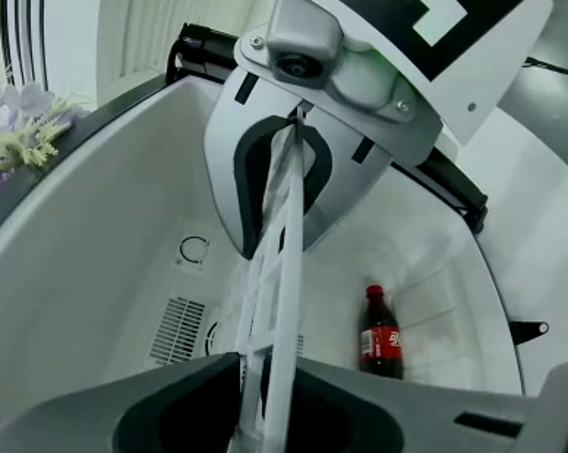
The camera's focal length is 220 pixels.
Quick one: depth of the spot at pixel [160, 184]?
Answer:
0.202 m.
Distance of the spot at pixel [314, 390] from the lens?
Answer:
0.062 m.
What's the depth to the spot at pixel [262, 124]?
Answer:
0.107 m.
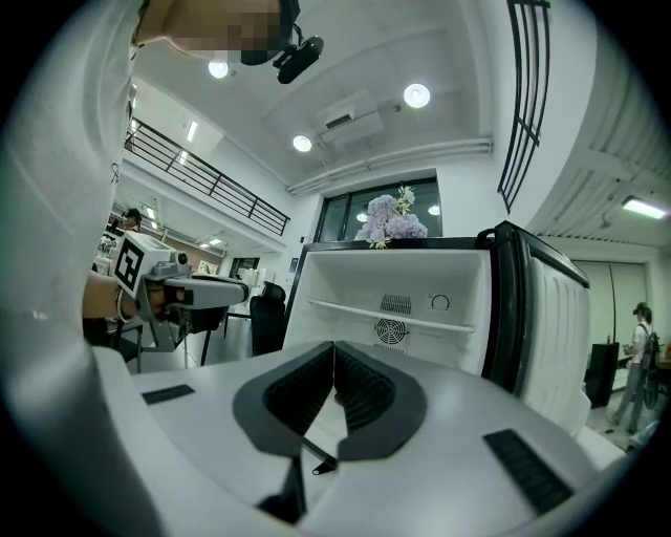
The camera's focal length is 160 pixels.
Quick one: depth of the spot at pixel [203, 356]?
Answer:
1.231 m.
Distance of the spot at pixel [249, 264] from the lens?
Answer:
5.842 m.
What's the depth to the spot at pixel [367, 151]?
Answer:
3.992 m.
